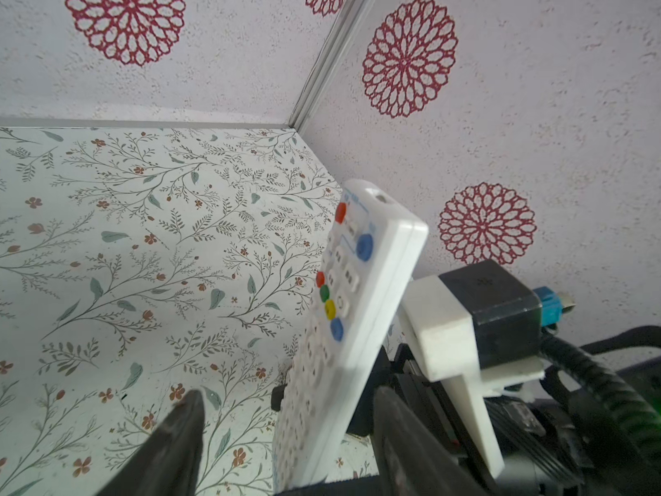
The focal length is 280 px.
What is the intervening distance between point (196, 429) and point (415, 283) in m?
0.103

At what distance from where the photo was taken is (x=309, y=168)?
2.340 feet

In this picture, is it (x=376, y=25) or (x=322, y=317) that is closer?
(x=322, y=317)

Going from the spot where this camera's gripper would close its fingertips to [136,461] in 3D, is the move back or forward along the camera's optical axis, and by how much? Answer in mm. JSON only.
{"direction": "back", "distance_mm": 31}

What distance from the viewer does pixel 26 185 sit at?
12.31 inches

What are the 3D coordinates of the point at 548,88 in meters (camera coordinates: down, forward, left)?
(-0.249, 0.517, -0.357)

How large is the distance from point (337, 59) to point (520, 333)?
0.768m

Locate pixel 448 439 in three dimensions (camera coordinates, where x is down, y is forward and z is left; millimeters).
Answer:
(91, 151, -58)

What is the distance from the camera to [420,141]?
0.661 metres

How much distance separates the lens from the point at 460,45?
1.864 feet

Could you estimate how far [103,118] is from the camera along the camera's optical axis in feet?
1.493

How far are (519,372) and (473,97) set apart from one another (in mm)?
591

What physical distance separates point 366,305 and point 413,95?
2.172 ft

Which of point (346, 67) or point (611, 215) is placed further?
point (346, 67)

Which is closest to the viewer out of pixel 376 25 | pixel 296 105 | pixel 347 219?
pixel 347 219

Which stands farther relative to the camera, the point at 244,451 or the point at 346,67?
the point at 346,67

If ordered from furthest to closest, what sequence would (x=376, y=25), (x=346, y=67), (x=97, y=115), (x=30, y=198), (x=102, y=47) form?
1. (x=346, y=67)
2. (x=376, y=25)
3. (x=97, y=115)
4. (x=102, y=47)
5. (x=30, y=198)

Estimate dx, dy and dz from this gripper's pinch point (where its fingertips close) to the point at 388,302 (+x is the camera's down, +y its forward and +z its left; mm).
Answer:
(-33, 4, -33)

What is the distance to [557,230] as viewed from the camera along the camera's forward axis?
0.564m

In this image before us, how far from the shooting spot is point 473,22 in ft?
1.794

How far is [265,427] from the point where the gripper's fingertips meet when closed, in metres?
0.291

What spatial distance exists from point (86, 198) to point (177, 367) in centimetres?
26.1

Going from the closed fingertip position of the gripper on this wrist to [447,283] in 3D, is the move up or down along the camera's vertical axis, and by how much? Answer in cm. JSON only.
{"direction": "up", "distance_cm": 3.6}

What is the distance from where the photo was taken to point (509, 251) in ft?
2.023

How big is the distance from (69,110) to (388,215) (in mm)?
603

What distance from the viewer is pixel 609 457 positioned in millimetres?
147

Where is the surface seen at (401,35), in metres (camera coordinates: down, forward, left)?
(-0.429, 0.623, -0.148)
